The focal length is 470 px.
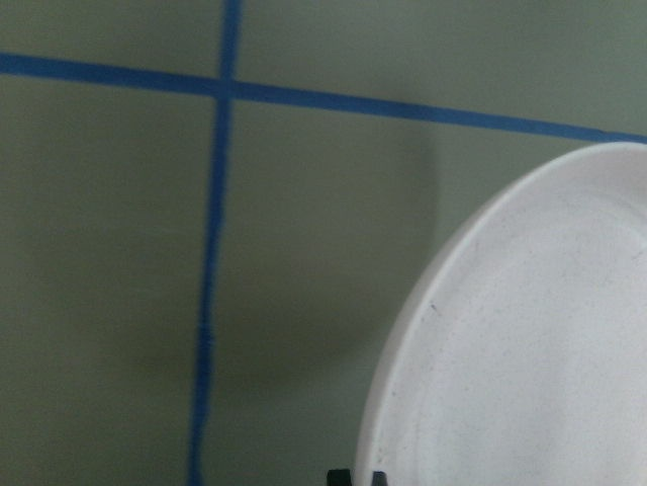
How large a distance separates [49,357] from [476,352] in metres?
0.21

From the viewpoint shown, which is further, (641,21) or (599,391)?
(641,21)

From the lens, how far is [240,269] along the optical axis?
0.904ft

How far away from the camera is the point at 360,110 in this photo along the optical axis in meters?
0.29

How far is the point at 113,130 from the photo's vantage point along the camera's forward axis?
0.798ft

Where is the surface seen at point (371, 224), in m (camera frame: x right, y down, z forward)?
(0.031, -0.014, 0.303)

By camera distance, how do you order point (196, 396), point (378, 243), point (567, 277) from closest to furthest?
point (567, 277), point (196, 396), point (378, 243)

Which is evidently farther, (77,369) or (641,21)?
(641,21)

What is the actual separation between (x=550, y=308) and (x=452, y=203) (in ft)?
0.46

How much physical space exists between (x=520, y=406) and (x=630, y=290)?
0.253ft

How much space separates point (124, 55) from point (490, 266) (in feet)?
0.68

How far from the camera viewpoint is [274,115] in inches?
10.71

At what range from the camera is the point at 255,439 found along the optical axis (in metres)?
0.29

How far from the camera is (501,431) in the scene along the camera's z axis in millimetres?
186

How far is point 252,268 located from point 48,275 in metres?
0.11

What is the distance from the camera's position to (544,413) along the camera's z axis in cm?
19.5

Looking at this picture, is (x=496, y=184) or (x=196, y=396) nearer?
(x=196, y=396)

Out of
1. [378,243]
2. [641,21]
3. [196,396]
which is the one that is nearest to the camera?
[196,396]

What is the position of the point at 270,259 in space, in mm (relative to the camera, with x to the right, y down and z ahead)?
(-32, 8, 281)

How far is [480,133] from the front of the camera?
32.4 centimetres

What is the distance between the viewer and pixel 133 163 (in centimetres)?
24.9

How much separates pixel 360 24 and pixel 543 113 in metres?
0.15

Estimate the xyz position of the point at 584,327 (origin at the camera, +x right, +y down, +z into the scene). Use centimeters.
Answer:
(11.3, 3.5, 20.3)
